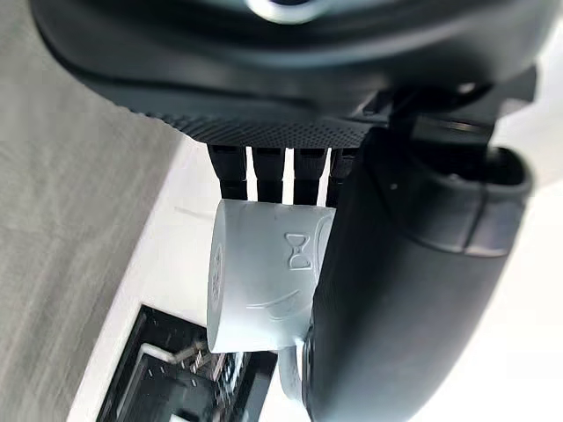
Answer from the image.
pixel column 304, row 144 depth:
9.2 cm
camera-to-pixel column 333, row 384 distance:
6.0 cm
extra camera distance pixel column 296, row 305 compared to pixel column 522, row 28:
6.8 cm
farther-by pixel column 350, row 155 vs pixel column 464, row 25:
8.6 cm
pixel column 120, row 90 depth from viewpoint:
4.9 cm
